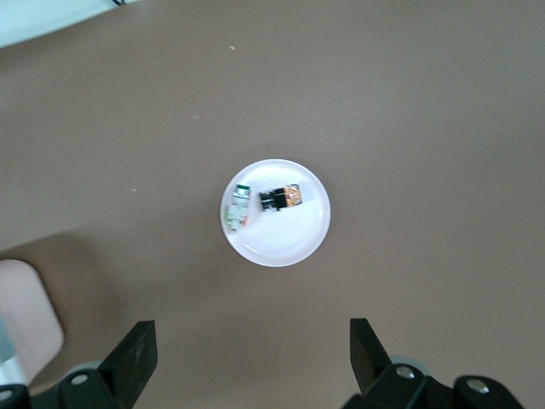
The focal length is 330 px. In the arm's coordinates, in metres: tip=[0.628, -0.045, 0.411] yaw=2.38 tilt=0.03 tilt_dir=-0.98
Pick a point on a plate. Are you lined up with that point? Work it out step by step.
Plate: pixel (275, 239)
Spot straight below the gripper: (272, 213)
Error right in the picture ≈ 0.004 m
Error up in the picture ≈ -0.045 m
Picture right, in the arm's axes = (cos(yaw), sin(yaw)) = (cos(2.38), sin(2.38)) = (-0.724, 0.690)
Picture up, in the arm's axes = (-sin(yaw), cos(yaw)) = (-0.690, -0.724)
Move = error right × picture right + error up × picture up = 0.004 × (-0.724, 0.690) + (-0.045) × (-0.690, -0.724) = (0.028, 0.035) m
Goal = tip + move = (0.628, -0.045) + (0.028, 0.035) = (0.656, -0.010) m
Length of the move = √(0.028² + 0.035²) = 0.045 m
Lined up (within 0.02 m)? 0.045 ≥ 0.02, so no
